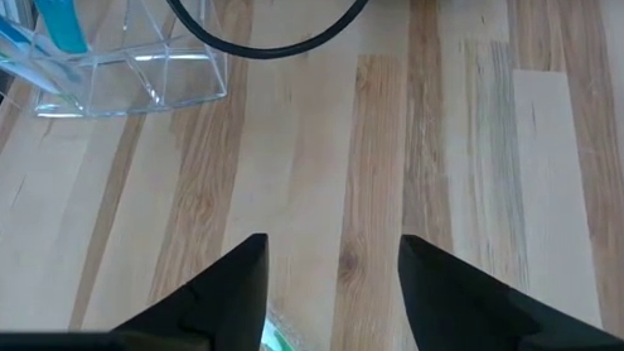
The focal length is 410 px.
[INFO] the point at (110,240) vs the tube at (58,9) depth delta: 6.0 cm
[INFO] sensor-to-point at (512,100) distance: 34.2 cm
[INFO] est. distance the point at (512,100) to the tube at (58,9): 33.7 cm
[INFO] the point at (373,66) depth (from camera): 36.1 cm
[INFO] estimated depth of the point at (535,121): 33.3 cm
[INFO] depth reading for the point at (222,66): 36.7 cm
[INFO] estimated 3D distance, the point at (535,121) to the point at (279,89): 21.0 cm
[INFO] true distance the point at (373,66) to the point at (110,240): 26.0 cm
